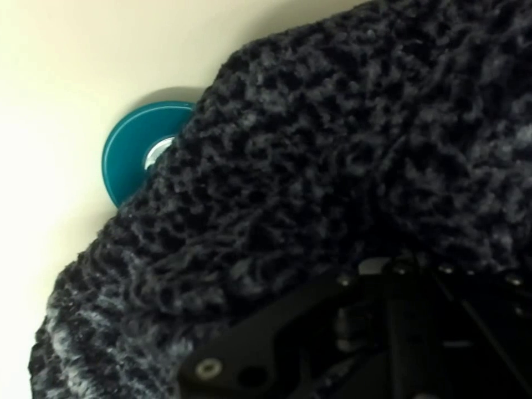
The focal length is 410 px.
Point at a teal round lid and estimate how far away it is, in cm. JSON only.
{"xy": [132, 157], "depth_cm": 25.5}
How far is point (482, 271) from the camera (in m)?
0.128
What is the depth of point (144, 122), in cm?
24.7
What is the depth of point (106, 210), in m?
0.276
